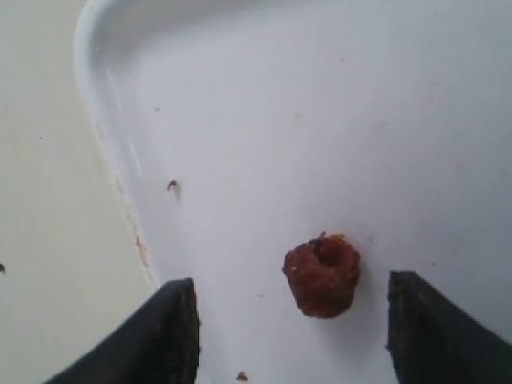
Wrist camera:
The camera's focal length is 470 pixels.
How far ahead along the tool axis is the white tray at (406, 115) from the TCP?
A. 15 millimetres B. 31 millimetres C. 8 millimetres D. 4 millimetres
B. 31 millimetres
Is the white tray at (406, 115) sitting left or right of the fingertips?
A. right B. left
A. right
